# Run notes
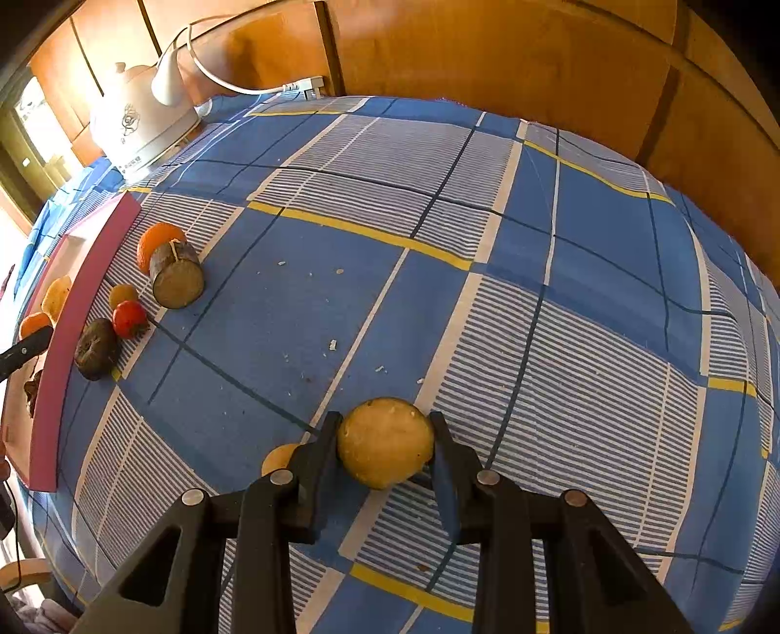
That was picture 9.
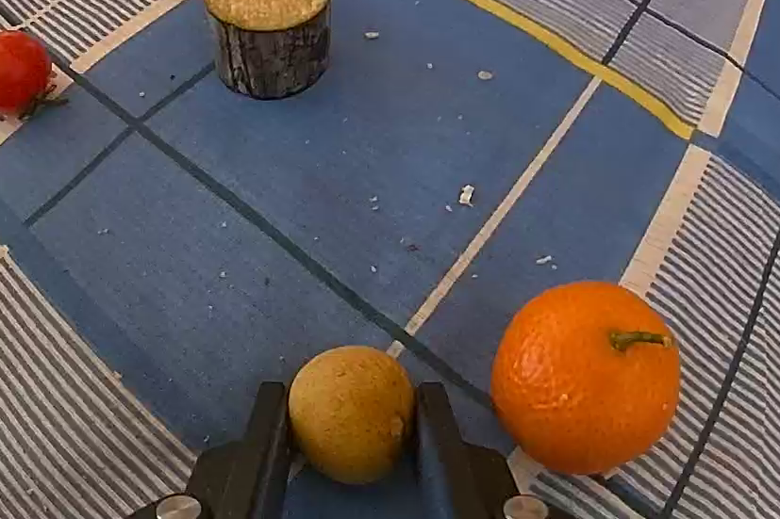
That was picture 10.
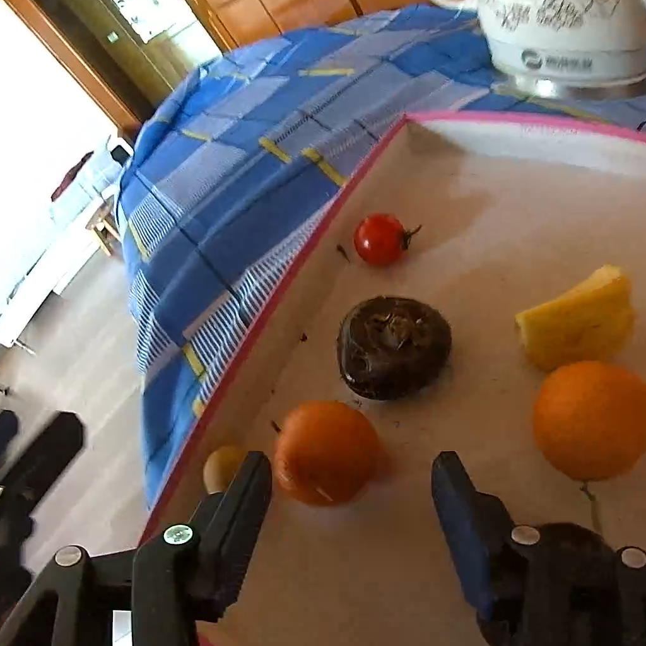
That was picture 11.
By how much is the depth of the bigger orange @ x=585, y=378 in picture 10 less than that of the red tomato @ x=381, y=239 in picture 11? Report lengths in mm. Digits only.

84

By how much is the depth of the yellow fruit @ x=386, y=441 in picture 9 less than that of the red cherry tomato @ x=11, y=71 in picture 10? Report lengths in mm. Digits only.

46

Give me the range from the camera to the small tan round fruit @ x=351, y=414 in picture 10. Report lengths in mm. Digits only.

99

